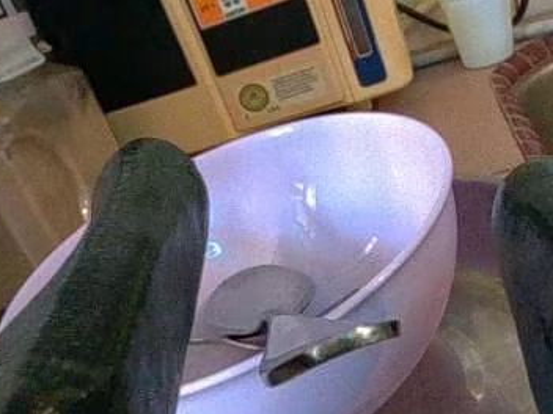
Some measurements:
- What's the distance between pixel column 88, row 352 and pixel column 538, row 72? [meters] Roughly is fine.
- ~0.43 meters
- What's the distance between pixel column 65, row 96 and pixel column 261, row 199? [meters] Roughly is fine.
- ~0.15 meters
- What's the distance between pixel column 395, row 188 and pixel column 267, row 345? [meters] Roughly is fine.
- ~0.10 meters
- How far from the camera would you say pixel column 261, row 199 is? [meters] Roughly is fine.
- ~0.26 meters
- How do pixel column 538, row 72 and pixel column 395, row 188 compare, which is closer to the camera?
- pixel column 395, row 188
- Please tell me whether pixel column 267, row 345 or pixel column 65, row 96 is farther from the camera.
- pixel column 65, row 96
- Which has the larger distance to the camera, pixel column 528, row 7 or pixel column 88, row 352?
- pixel column 528, row 7
